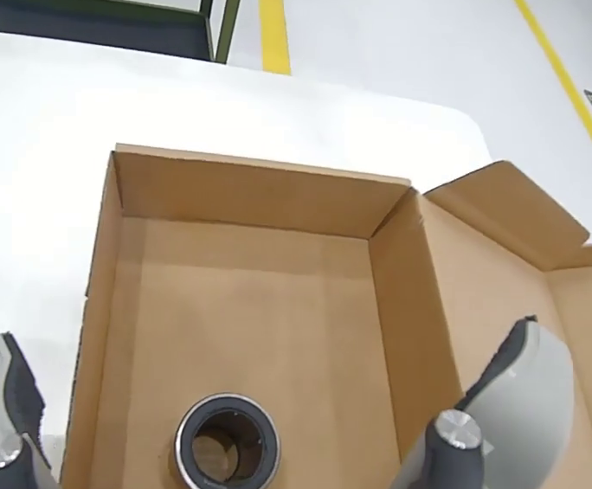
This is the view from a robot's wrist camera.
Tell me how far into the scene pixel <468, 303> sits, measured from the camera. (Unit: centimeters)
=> 28.4 cm, roughly.
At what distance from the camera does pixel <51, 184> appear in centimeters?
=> About 30.8 cm.
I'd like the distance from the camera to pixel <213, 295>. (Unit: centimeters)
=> Around 29.2 cm.
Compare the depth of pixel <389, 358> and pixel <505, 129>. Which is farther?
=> Pixel <505, 129> is the more distant one.
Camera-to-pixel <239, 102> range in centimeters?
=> Looks like 40.6 cm.
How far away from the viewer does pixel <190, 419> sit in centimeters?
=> Its depth is about 18.1 cm.
